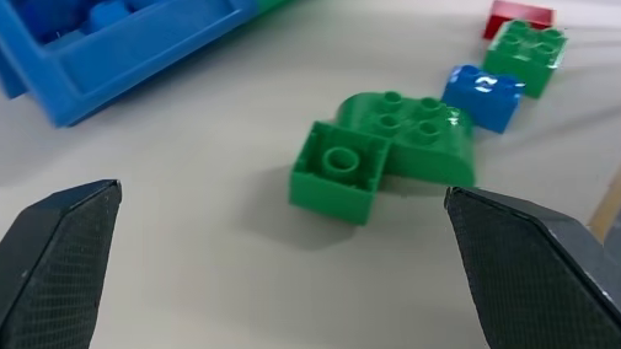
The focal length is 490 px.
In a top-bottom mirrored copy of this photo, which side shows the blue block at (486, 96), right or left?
right
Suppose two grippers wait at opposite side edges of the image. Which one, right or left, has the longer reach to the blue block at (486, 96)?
left
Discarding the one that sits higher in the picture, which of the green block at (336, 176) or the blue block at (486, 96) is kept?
the green block
